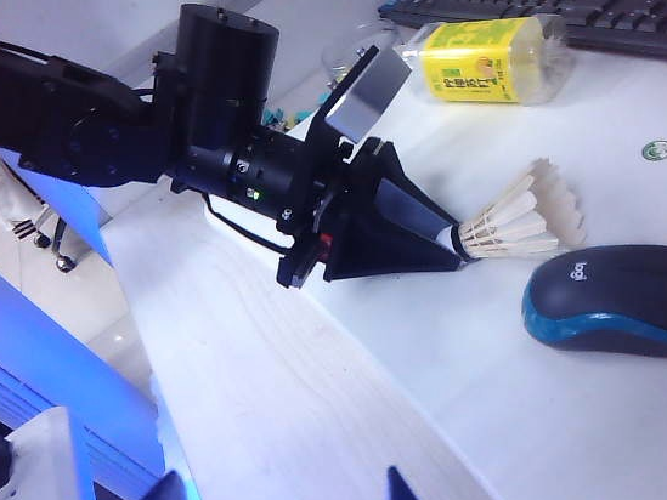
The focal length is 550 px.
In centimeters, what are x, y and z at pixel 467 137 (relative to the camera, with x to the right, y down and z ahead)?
(11.1, -9.4, 46.1)

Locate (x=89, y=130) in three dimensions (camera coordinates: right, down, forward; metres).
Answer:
(-0.141, -0.069, 0.324)

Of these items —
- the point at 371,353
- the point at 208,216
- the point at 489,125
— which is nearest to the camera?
the point at 371,353

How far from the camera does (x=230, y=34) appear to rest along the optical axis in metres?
0.31

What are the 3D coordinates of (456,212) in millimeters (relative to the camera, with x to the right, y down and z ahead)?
(90, -27, 403)

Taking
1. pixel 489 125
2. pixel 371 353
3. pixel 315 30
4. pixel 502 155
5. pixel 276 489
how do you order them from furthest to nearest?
pixel 315 30 > pixel 489 125 > pixel 502 155 > pixel 276 489 > pixel 371 353

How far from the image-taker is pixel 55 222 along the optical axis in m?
2.72

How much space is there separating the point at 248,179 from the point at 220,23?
0.09 metres

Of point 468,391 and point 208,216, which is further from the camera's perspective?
point 208,216

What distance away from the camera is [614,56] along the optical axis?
449 millimetres

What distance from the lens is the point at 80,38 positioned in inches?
26.81

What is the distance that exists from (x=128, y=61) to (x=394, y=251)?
0.53 m

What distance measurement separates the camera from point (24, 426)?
0.52m

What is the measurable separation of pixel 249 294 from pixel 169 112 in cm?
24.3

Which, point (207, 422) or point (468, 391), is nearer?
point (468, 391)

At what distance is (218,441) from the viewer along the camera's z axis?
16.86 inches

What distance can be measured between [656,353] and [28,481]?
0.48 meters

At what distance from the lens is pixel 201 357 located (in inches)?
19.90

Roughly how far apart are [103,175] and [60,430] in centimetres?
28.6

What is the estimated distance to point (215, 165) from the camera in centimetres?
34.5

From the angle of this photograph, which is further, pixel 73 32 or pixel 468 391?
pixel 73 32

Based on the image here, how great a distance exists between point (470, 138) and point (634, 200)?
5.97 inches

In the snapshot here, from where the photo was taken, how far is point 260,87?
33.5cm
